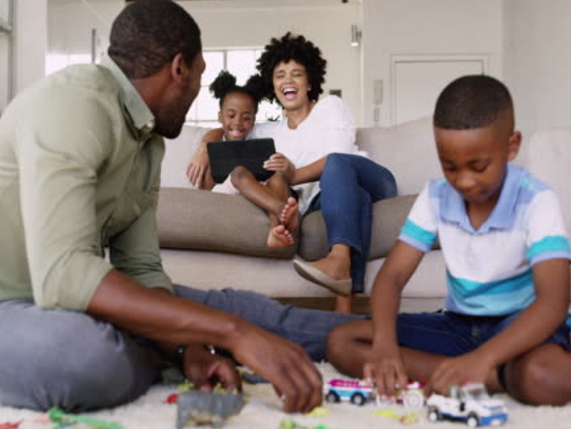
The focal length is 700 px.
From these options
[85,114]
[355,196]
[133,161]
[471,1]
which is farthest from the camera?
[471,1]

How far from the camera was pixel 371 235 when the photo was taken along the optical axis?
238 cm

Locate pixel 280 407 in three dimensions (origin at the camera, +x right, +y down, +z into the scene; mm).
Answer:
(-9, 304, 1101)

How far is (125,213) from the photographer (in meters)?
1.29

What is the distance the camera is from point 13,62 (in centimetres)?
530

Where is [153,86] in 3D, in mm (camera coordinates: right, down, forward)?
(-220, -213, 1154)

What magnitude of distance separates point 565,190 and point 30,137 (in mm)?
2025

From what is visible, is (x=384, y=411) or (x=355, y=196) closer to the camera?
(x=384, y=411)

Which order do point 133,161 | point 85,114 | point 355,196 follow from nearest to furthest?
point 85,114 → point 133,161 → point 355,196

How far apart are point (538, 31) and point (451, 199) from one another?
17.0 feet

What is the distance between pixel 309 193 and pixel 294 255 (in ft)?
0.99

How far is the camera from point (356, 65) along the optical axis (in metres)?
8.58

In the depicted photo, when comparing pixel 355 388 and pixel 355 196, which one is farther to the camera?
pixel 355 196

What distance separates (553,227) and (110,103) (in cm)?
75

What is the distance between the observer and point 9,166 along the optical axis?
1.10m

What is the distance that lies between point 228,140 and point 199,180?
0.71ft

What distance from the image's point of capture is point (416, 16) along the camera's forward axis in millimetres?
7320

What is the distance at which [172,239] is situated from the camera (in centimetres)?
241

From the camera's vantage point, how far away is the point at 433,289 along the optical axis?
245cm

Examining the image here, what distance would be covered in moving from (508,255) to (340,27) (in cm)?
770

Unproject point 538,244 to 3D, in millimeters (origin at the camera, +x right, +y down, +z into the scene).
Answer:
(419, 50, 1165)

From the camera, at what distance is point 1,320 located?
1.07 m

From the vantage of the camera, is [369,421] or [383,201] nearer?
[369,421]
